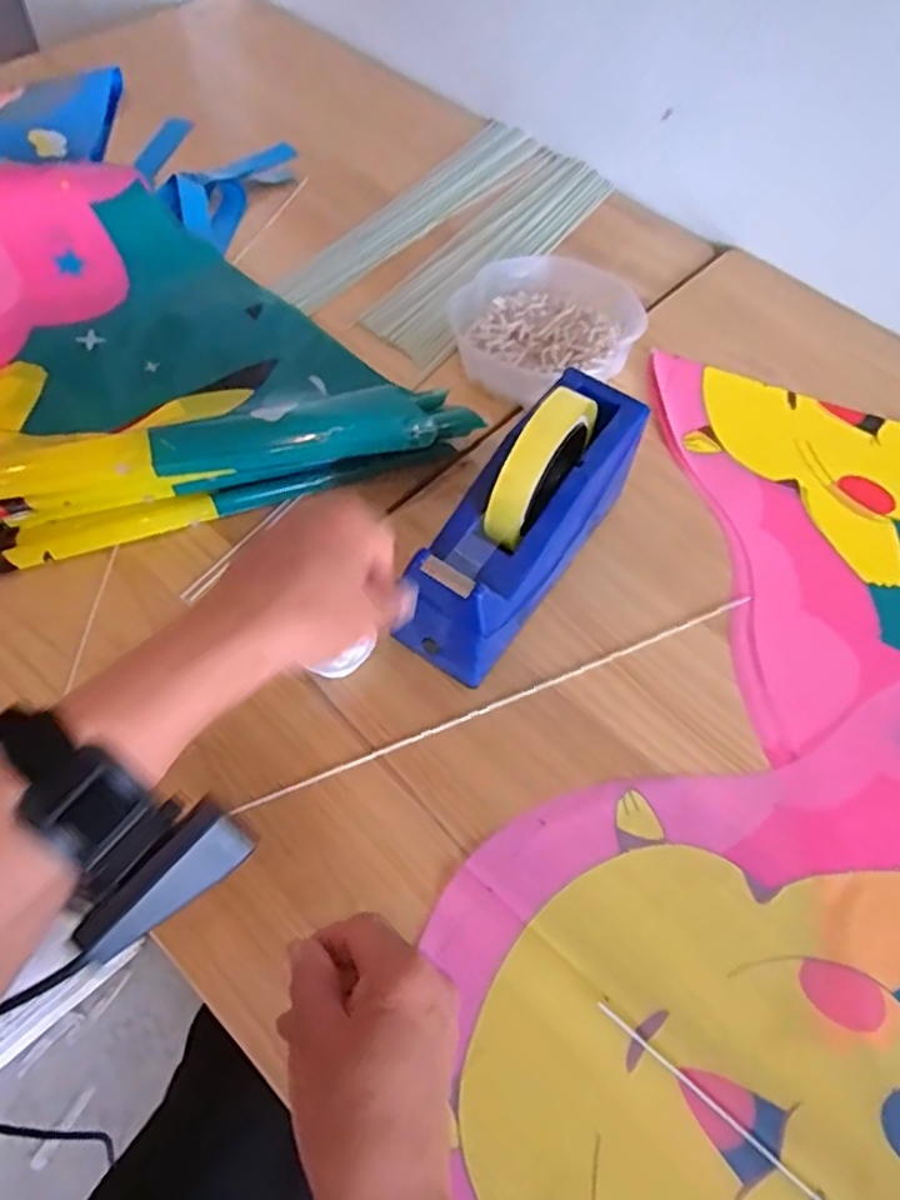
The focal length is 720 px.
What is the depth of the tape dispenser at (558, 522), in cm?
44.9
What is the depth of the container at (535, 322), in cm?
62.1
